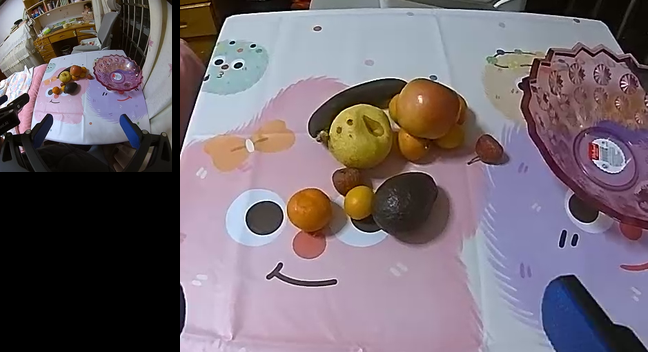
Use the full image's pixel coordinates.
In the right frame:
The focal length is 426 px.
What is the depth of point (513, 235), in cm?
42.3
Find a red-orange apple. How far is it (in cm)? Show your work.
Location: (429, 106)
Edge pixels: (398, 94), (454, 125)
Span in pixels = sqrt((454 - 398)**2 + (125 - 94)**2) = 64 px
True span ~ 6.8 cm
Depth = focal length * true span / span in pixels = 426 * 6.8 / 64 = 45.3 cm
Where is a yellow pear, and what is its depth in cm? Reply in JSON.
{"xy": [360, 136], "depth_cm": 43.1}
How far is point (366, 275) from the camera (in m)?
0.405
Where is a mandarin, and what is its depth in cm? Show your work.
Location: (308, 210)
Edge pixels: (287, 211), (332, 211)
Span in pixels = 332 - 287 = 45 px
True span ~ 4.5 cm
Depth = focal length * true span / span in pixels = 426 * 4.5 / 45 = 42.6 cm
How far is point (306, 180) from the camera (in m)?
0.471
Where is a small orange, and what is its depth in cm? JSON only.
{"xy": [360, 203], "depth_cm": 42.4}
